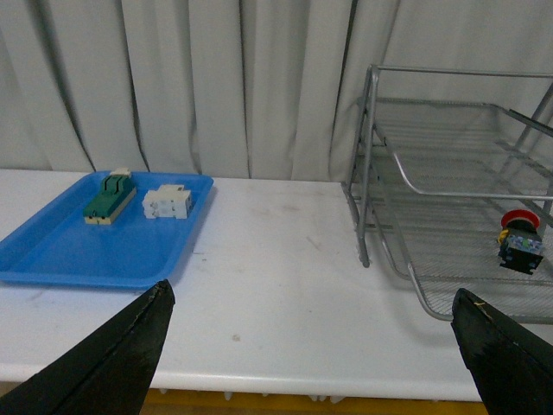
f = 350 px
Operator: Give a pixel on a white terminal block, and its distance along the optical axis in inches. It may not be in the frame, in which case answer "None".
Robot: (166,201), 23.7 inches
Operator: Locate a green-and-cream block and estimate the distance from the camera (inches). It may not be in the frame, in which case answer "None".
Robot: (108,197), 24.3 inches
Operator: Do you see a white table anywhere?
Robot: yes
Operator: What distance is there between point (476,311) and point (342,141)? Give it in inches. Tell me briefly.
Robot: I get 24.9 inches.
